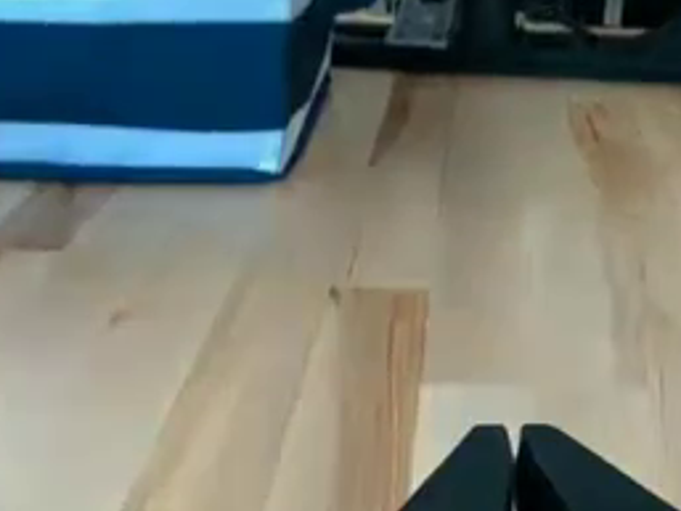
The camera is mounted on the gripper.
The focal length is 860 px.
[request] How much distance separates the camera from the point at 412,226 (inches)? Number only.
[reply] 17.3
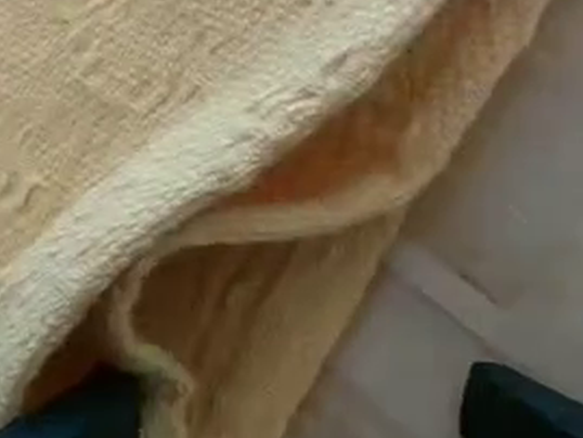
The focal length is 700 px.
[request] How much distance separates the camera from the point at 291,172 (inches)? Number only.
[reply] 4.0
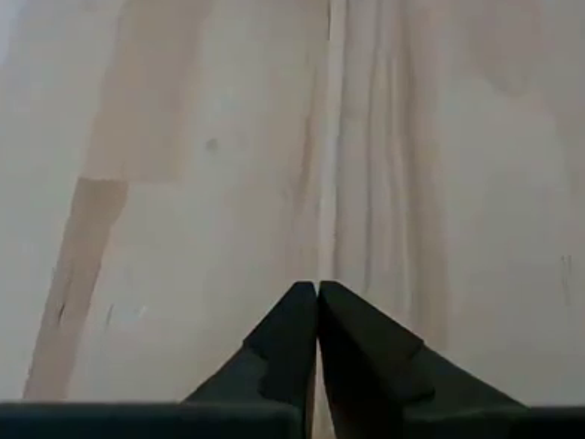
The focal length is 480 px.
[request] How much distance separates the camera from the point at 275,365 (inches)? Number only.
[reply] 2.6
